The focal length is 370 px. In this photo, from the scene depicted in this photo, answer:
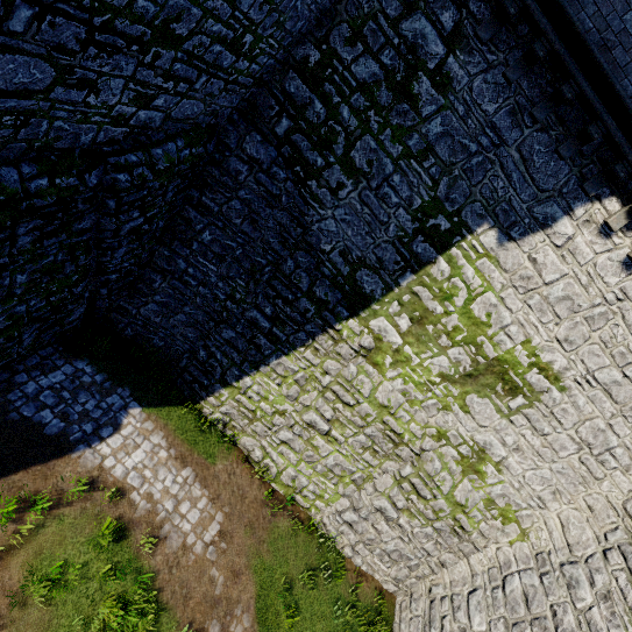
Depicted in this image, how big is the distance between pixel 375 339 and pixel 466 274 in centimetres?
312

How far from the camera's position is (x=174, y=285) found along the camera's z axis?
10710mm

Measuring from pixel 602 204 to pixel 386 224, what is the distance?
4868 millimetres

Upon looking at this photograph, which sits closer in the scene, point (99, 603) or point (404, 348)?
point (99, 603)

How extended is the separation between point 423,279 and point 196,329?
22.2 feet

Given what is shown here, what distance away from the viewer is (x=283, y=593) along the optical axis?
34.6 feet

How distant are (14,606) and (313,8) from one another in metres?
12.8

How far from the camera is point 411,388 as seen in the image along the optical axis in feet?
36.6

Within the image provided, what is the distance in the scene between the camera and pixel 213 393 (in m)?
11.7

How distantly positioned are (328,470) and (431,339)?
5.54 m

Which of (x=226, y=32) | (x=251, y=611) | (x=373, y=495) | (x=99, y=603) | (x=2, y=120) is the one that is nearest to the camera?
(x=2, y=120)

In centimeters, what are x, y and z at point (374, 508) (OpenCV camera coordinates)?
(195, 630, 1234)

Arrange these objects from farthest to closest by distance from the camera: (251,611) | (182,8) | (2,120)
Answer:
(251,611) > (182,8) > (2,120)

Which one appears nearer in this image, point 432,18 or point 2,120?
point 2,120

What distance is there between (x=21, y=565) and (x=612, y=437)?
14.1 meters

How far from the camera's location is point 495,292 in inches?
370

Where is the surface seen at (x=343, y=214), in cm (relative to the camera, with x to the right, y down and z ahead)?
(76, -267, 969)

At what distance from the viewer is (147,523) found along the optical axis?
30.0 ft

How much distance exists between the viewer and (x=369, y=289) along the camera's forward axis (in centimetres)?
1030

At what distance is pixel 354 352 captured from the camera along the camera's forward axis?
10977 millimetres

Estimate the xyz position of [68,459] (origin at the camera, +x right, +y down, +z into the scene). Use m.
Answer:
(-5.48, 3.17, 8.71)

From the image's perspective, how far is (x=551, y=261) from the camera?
8750 millimetres

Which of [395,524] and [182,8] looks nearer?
[182,8]
